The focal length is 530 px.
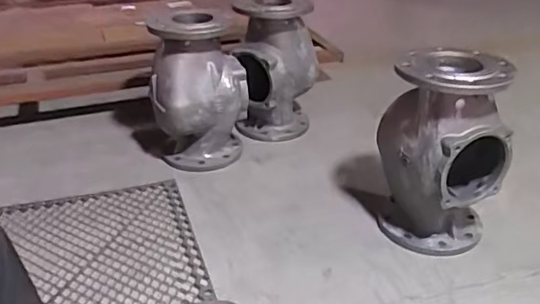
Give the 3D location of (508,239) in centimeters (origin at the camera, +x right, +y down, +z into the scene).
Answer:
(47.9, 17.5, 106.1)

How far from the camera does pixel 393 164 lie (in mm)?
1033

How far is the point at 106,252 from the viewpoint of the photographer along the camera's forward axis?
3.550 feet

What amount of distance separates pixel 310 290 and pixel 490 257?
0.362m

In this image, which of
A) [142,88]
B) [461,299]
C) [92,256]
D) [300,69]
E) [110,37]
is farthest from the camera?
[110,37]

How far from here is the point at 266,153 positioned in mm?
1414

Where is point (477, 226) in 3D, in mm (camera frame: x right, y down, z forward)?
(427, 154, 1086)

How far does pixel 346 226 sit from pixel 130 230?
46.3 cm

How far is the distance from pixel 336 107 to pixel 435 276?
0.717 metres

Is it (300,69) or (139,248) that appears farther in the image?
(300,69)

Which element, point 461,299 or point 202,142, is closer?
point 461,299

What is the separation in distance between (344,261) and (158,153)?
0.648 meters

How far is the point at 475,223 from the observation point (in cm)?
109.4

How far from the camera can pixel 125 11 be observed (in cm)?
208.6

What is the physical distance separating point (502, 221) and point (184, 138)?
76.4 centimetres

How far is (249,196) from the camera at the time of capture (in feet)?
4.183

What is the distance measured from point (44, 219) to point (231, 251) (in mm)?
441

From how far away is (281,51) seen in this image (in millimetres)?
1386

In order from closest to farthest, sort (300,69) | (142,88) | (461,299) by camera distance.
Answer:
(461,299), (300,69), (142,88)

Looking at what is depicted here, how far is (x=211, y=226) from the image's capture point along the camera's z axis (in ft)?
3.765

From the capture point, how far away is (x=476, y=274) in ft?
3.254

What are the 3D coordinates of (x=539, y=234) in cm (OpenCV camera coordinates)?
(54.5, 16.7, 106.5)

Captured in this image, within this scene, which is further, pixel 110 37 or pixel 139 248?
pixel 110 37
